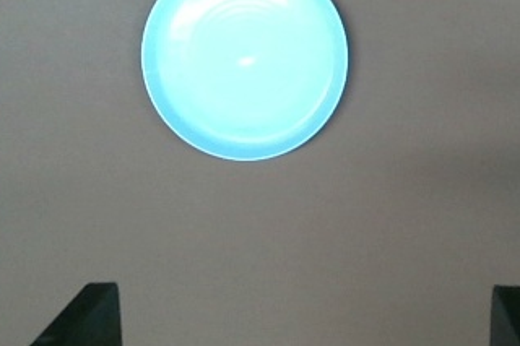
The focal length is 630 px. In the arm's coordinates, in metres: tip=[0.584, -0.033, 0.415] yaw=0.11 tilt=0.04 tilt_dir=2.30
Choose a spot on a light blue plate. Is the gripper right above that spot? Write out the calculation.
Light blue plate: pixel (244, 44)
Where the gripper would land: (345, 125)
Error right in the image ≈ -0.091 m
Error up in the image ≈ 0.076 m
Image right, in the arm's axes = (cos(yaw), sin(yaw)) = (cos(0.11), sin(0.11)) = (0.994, 0.110)
Image up, in the arm's axes = (-sin(yaw), cos(yaw)) = (-0.110, 0.994)
Move = error right × image right + error up × image up = -0.091 × (0.994, 0.110) + 0.076 × (-0.110, 0.994) = (-0.099, 0.066) m
Target = tip + move = (0.584, -0.033) + (-0.099, 0.066) = (0.485, 0.033) m
Distance to move = √((-0.099)² + 0.066²) = 0.119 m
Lined up (within 0.02 m)? 0.119 ≥ 0.02, so no
